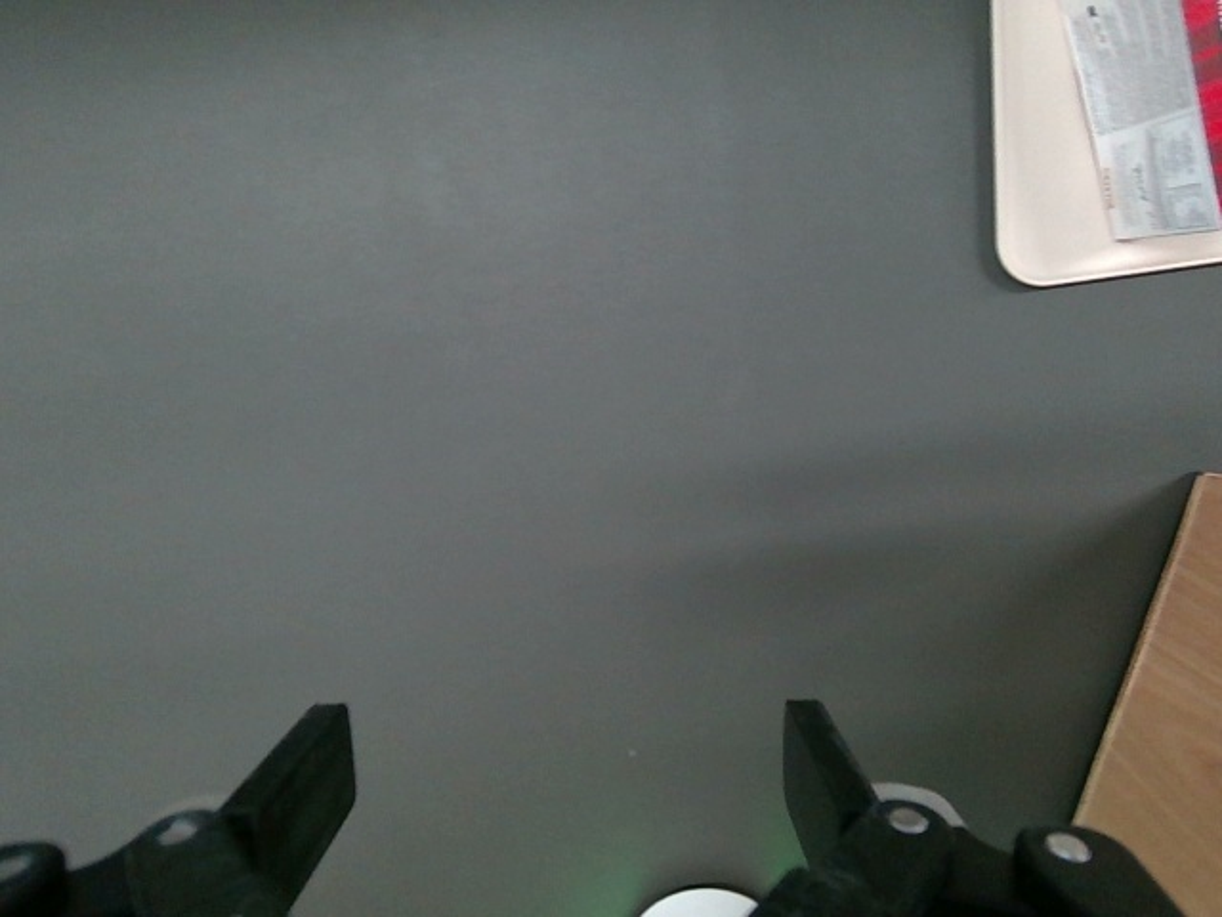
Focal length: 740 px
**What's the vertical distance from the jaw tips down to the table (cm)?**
The tips are 41.7 cm up.

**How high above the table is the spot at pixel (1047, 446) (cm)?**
Its height is 0.0 cm.

